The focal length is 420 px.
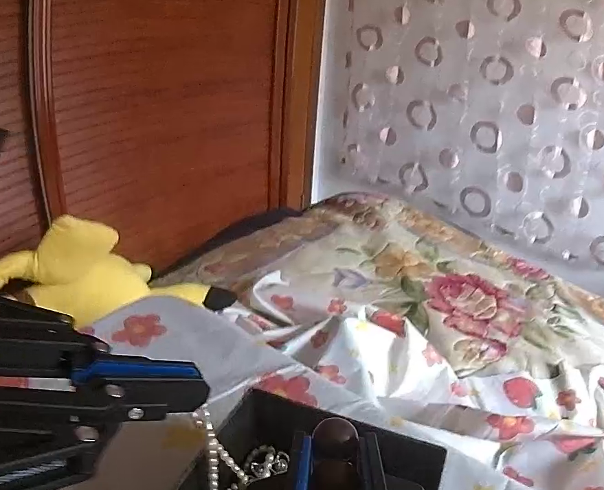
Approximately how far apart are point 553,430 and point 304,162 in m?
2.003

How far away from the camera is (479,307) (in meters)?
0.941

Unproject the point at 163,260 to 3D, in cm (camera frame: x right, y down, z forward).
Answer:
(-35.7, 2.9, 105.7)

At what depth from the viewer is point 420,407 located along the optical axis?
0.612 m

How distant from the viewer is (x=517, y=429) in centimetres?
48.2

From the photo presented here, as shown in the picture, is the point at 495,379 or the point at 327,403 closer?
the point at 327,403

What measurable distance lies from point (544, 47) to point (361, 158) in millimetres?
1107

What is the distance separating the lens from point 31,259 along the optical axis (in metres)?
0.591

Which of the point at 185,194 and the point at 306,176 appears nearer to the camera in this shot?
the point at 185,194

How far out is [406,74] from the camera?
190.3 cm

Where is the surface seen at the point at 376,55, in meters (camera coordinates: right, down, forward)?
(0.343, -0.967, 1.956)

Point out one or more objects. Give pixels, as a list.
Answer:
- pearl strand [218,463]

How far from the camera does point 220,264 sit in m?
0.979

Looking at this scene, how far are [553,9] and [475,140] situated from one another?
75.1 cm

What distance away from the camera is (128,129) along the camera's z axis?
34.28 inches

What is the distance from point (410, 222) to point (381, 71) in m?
1.075

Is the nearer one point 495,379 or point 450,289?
point 495,379

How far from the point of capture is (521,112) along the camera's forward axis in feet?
5.333
